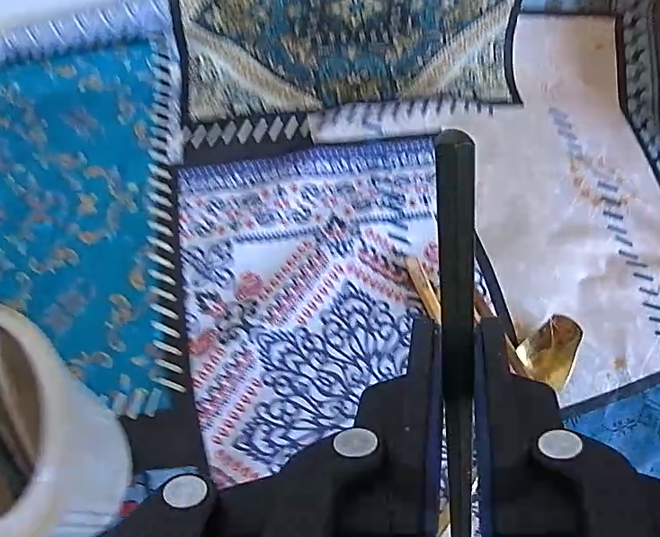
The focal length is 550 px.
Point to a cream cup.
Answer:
(2, 428)

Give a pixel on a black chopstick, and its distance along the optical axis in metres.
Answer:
(456, 230), 0.093 metres

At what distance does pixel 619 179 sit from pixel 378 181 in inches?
6.77

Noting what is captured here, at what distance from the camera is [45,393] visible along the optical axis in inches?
6.77

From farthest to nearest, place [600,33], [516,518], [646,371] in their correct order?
[600,33], [646,371], [516,518]

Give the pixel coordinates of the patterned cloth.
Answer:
(316, 248)

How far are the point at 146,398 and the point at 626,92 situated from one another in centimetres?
39.8

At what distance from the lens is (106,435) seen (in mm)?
225

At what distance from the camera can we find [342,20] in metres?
0.342

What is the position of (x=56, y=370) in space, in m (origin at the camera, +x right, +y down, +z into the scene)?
(-0.100, 0.038, 0.179)

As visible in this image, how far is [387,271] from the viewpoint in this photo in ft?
1.003

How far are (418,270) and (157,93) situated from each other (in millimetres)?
211

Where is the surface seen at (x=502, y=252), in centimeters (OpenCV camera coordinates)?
(10.0, -0.9, 31.1)

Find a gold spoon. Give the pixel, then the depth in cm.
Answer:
(555, 343), 27.4 cm

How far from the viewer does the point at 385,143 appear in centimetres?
34.3

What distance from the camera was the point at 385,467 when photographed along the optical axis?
0.082m

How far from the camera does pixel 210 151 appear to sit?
0.335 meters

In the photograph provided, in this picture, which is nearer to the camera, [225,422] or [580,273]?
[225,422]

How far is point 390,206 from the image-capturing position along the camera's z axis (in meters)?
0.323

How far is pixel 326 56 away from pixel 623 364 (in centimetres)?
28.1

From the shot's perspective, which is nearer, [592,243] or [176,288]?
[176,288]
